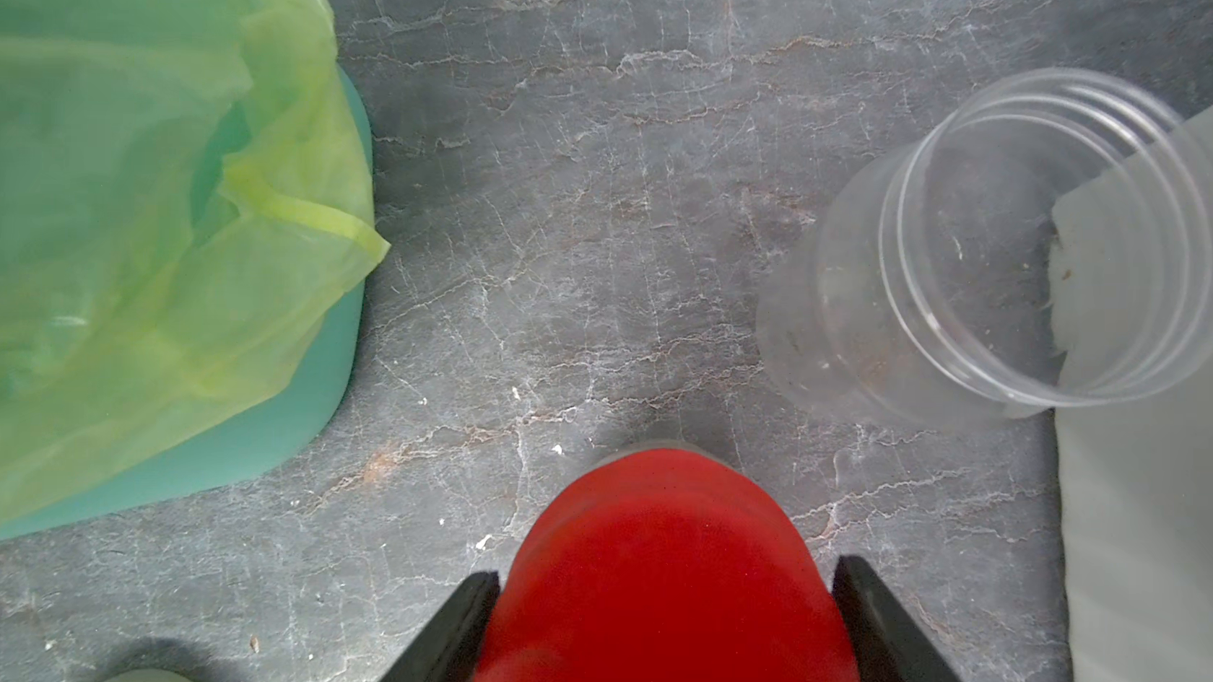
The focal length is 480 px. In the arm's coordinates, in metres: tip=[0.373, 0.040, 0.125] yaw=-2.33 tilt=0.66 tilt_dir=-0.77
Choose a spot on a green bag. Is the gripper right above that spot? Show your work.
Green bag: pixel (162, 263)
Where the gripper would land: (657, 612)
Offset right in the image ≈ -0.104 m
Offset up in the image ≈ 0.064 m
Image right, in the arm's axes = (cos(yaw), sin(yaw)) = (cos(-2.33), sin(-2.33)) = (-0.688, -0.725)
Image up, in the arm's axes = (-sin(yaw), cos(yaw)) = (0.725, -0.688)
Move = offset right * image right + offset up * image up = -0.104 * (-0.688, -0.725) + 0.064 * (0.725, -0.688) = (0.118, 0.031) m
New position = tip + move = (0.373, 0.040) + (0.118, 0.031) = (0.491, 0.071) m
Length of the move = sqrt(0.118^2 + 0.031^2) = 0.122 m
Lined up (within 0.02 m)? 0.122 >= 0.02, so no
